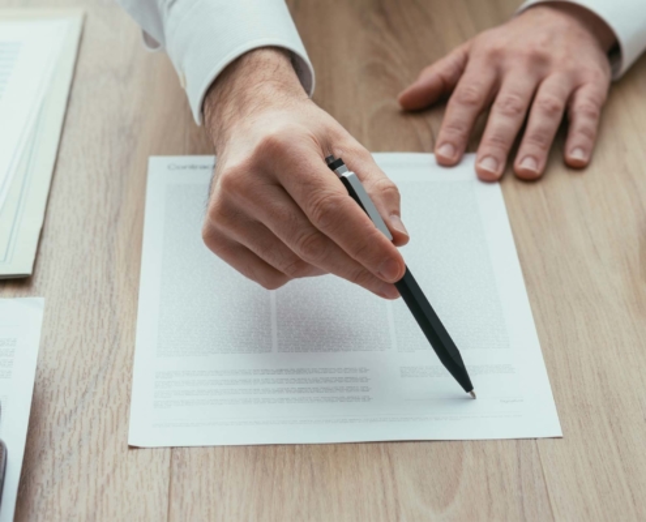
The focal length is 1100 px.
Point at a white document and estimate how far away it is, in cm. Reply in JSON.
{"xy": [336, 330], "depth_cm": 58.4}
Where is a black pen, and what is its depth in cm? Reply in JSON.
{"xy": [409, 286], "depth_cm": 54.7}
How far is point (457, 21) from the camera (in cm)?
76.9
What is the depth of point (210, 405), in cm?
55.1
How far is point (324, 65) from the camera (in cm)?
72.6
